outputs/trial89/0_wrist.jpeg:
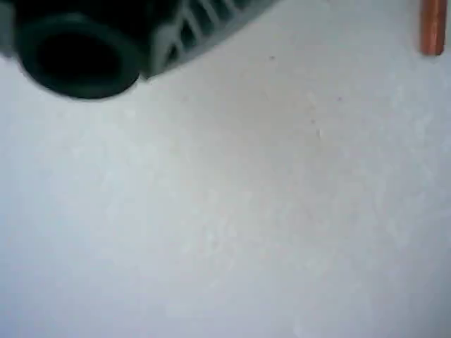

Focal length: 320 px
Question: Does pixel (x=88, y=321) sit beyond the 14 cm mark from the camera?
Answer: yes

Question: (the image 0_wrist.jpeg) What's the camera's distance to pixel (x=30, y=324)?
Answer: Close to 25.3 cm.

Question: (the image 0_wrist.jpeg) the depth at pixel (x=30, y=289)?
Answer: The camera is 26.0 cm from pixel (x=30, y=289).

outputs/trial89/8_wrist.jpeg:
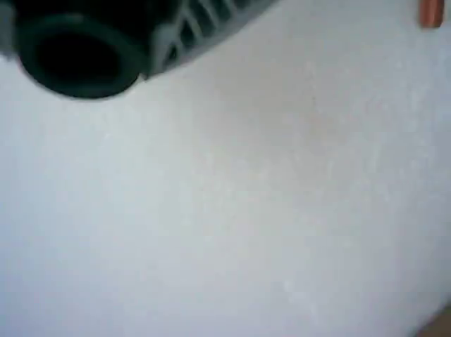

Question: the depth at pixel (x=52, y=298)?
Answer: The camera is 25.8 cm from pixel (x=52, y=298).

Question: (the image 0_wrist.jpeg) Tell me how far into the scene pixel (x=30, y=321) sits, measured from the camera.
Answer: Roughly 25.3 cm.

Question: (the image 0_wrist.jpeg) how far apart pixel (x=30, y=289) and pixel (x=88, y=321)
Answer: Straight line: 5.9 cm.

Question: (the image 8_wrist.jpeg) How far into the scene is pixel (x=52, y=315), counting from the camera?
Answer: 25.4 cm, roughly.

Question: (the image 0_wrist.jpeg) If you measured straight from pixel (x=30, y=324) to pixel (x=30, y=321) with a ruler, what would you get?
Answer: approx 0.2 cm

